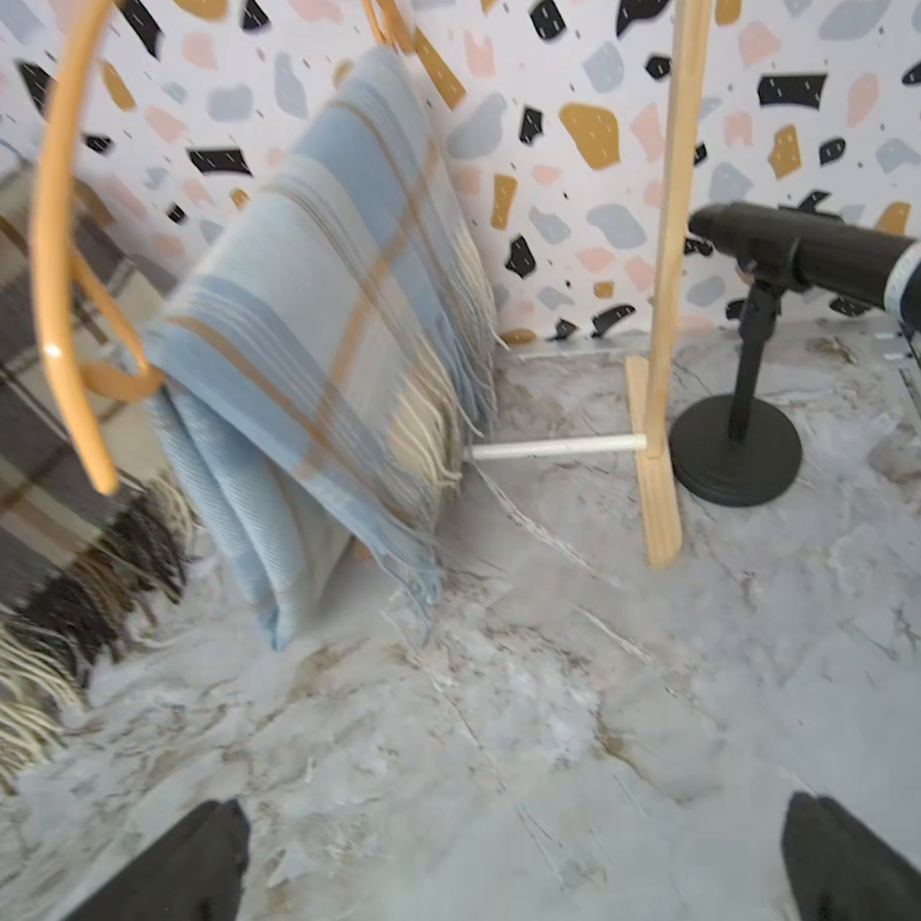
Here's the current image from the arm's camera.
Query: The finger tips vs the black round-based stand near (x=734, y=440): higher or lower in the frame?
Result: The finger tips are lower in the frame.
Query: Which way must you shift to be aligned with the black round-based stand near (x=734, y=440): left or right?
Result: The black round-based stand near (x=734, y=440)? right.
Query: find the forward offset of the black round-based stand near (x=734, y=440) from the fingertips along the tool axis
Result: Still 398 mm.
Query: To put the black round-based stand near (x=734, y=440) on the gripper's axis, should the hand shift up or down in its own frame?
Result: It's down in the gripper's frame.
